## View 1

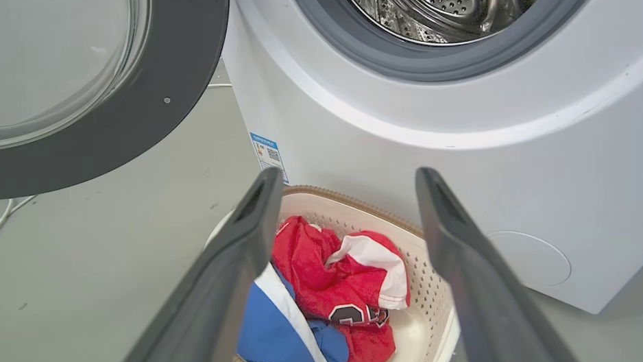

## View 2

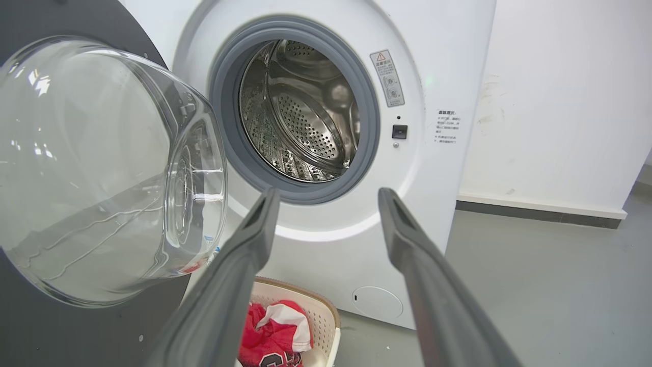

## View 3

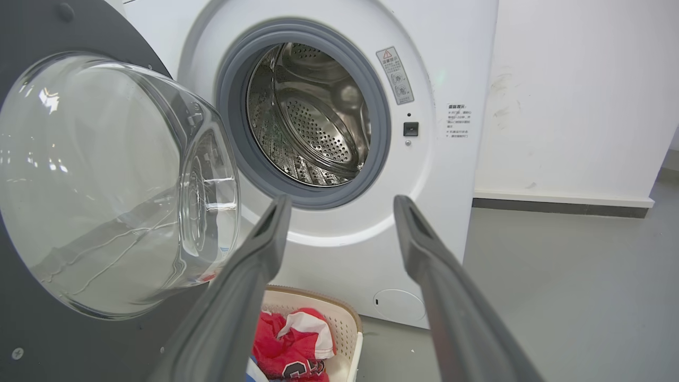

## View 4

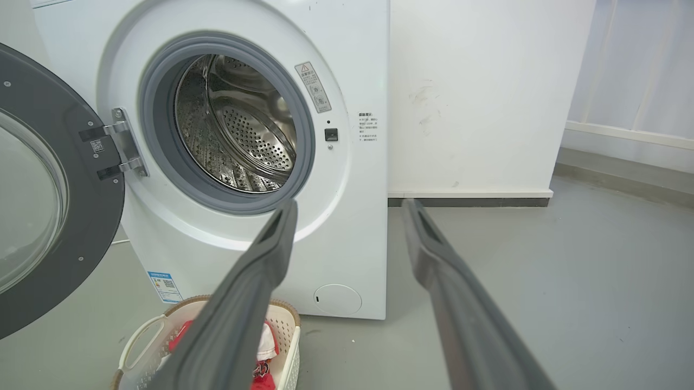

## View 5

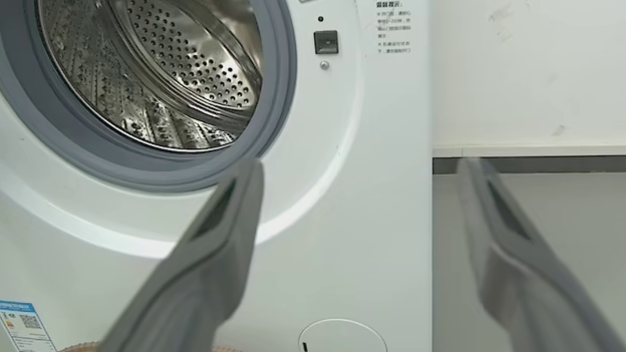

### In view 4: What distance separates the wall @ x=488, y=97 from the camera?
It's 93.8 centimetres away.

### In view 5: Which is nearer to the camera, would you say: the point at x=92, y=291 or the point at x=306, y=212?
That would be the point at x=306, y=212.

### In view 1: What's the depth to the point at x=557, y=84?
Roughly 29.5 centimetres.

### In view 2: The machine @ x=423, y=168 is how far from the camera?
The camera is 38.7 centimetres from the machine @ x=423, y=168.

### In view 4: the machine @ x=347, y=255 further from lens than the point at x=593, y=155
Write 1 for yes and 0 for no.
0

